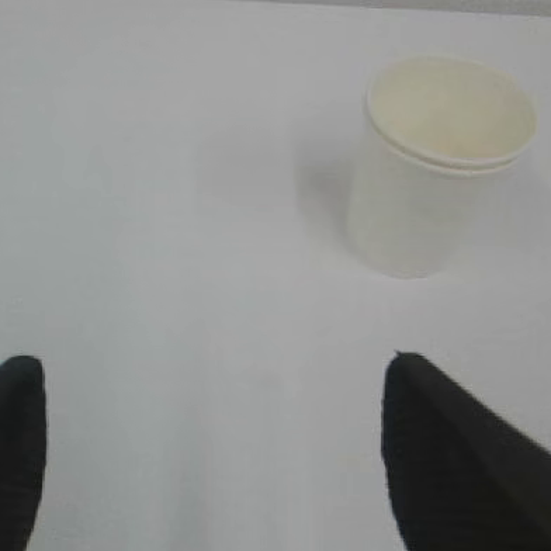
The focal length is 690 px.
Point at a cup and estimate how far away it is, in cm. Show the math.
Location: (450, 121)
Edges: (357, 249), (483, 66)
Size in pixels = √((483 − 357)² + (249 − 66)²) = 222 px
Real size ≈ 10.1 cm
Distance = focal length × real size / size in pixels = 690 × 10.1 / 222 = 31.4 cm
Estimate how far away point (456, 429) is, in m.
0.092
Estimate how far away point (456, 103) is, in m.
0.323
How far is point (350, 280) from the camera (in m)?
0.340
